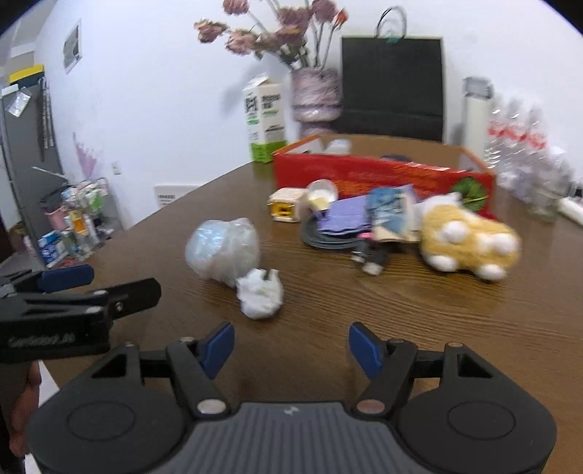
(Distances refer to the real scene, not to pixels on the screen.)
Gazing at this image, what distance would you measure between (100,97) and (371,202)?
163.6 centimetres

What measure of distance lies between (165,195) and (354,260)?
118.4cm

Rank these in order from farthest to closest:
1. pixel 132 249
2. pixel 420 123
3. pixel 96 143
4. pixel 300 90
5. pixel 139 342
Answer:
pixel 96 143 > pixel 300 90 > pixel 420 123 > pixel 132 249 > pixel 139 342

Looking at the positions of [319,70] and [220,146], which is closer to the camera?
[319,70]

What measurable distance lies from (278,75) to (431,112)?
46.9 cm

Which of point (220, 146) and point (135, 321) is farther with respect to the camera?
point (220, 146)

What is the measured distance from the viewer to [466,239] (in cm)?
20.0

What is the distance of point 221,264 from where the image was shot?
0.693ft

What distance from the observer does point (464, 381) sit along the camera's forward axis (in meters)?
0.058

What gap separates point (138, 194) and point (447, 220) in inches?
58.88

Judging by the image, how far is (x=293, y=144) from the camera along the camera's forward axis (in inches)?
17.45

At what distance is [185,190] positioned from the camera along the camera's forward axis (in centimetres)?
110.3

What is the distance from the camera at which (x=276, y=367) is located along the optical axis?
0.548 feet

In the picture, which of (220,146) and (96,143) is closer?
(220,146)

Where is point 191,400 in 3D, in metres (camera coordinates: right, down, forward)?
(-0.025, 0.034, 0.057)

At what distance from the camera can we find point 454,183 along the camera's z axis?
29.8 centimetres

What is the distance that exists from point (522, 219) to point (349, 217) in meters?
0.312

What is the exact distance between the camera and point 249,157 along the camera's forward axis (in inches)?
34.87

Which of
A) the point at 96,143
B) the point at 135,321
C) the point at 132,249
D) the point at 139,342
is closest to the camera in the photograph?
the point at 139,342

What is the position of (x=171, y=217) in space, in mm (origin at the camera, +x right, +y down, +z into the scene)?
(-197, -72, 401)

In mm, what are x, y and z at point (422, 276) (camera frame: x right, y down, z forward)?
(119, 13, 229)

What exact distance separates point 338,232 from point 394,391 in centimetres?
23.5

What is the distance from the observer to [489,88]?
13.93 inches
